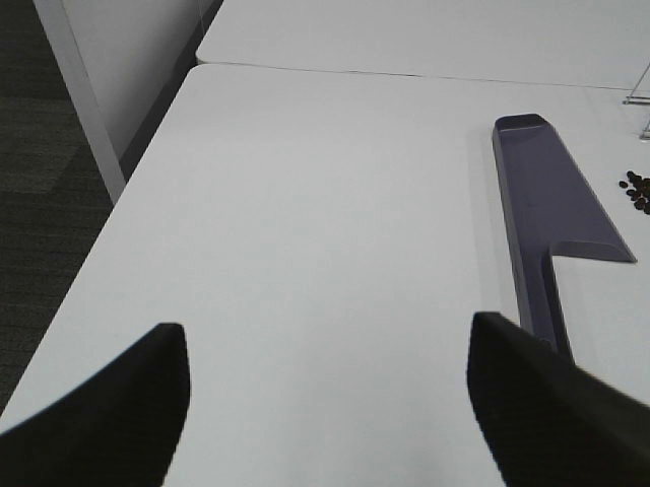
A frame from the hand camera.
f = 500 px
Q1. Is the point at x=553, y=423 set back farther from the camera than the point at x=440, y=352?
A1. no

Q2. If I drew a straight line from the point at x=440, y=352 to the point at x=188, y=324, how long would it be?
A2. approx. 8.1 inches

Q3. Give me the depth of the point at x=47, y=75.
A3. approx. 78.5 inches

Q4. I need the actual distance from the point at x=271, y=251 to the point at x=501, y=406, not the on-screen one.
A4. approx. 14.7 inches

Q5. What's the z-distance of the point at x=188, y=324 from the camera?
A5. approx. 16.3 inches

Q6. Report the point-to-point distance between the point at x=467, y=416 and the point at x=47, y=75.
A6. approx. 84.3 inches

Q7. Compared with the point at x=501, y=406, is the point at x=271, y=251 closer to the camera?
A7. no

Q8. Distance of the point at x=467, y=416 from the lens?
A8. approx. 14.4 inches

